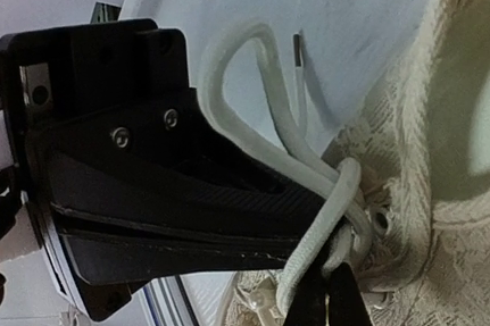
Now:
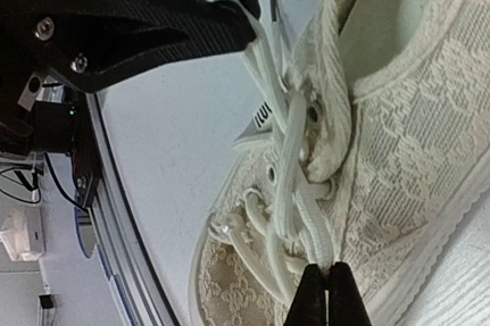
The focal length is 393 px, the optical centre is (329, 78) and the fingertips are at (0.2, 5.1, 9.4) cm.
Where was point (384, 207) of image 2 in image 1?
out of view
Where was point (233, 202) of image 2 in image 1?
[263, 273]
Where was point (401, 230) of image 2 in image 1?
out of view
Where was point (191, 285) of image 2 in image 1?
out of view
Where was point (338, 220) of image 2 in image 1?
out of view
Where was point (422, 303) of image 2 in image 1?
out of view
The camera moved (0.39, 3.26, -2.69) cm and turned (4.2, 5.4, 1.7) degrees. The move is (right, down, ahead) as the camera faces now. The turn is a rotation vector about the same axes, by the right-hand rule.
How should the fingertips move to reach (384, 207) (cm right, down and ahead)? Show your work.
In image 1: out of view, so can't triangulate
Depth by eye: about 9.8 cm
Right of the camera: about 1.4 cm
Down from the camera: about 3.4 cm
From the fingertips = (right, down, depth) - fingertips = (1.4, 3.4, 9.8) - (0.2, 5.1, 9.4) = (1.2, -1.7, 0.4) cm
Would closing now pinch that exact spot? maybe
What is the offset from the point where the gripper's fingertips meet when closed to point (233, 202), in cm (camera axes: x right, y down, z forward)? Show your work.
In image 1: (263, 273)
Lens distortion: too large to triangulate
Depth by eye: about 15.1 cm
Right of the camera: about -3.9 cm
Down from the camera: about 5.0 cm
From the fingertips = (right, down, depth) - fingertips = (-3.9, 5.0, 15.1) - (0.2, 5.1, 9.4) = (-4.1, -0.1, 5.7) cm
Would closing now pinch that exact spot? no
